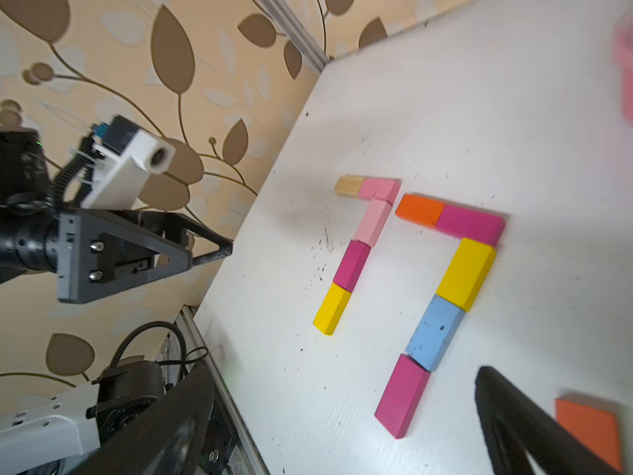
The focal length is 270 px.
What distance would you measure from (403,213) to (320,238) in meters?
0.158

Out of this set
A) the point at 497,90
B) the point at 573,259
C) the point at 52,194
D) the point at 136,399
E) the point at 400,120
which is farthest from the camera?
the point at 400,120

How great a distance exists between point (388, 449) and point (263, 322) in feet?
0.873

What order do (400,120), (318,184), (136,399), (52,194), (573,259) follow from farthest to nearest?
(318,184) > (400,120) > (136,399) > (52,194) > (573,259)

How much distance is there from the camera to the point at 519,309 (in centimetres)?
21.2

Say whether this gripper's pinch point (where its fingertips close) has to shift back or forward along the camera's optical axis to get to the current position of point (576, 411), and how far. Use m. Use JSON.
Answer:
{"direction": "forward", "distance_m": 0.063}

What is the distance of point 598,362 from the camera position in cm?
16.8

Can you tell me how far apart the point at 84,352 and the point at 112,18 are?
65.1 cm

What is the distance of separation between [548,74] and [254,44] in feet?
2.156

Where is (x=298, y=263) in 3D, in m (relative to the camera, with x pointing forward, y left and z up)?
(0.455, 0.027, -0.040)

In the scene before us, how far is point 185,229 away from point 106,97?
44.1cm

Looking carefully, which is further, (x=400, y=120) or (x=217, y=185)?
(x=217, y=185)

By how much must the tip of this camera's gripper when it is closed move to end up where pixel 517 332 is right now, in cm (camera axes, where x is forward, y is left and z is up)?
(11.2, -15.8, -2.5)

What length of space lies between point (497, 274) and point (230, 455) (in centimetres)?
41.5

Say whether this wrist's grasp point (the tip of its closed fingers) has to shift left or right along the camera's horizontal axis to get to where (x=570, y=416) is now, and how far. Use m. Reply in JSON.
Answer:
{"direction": "right", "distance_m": 0.156}

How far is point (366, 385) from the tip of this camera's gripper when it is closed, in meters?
0.218

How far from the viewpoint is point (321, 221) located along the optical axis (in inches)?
18.03

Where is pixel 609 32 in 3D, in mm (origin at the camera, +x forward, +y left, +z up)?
(243, -304, 199)

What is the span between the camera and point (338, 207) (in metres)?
0.441

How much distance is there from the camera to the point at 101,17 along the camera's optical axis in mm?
546

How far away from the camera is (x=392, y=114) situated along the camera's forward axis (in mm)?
439

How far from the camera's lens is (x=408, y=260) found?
1.009 feet

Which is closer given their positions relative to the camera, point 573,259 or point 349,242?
point 573,259

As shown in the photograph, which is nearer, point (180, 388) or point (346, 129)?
point (180, 388)

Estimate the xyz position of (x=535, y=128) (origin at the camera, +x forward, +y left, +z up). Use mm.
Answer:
(260, -235, 109)

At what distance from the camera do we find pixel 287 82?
29.62 inches

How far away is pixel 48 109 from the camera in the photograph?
0.537 metres
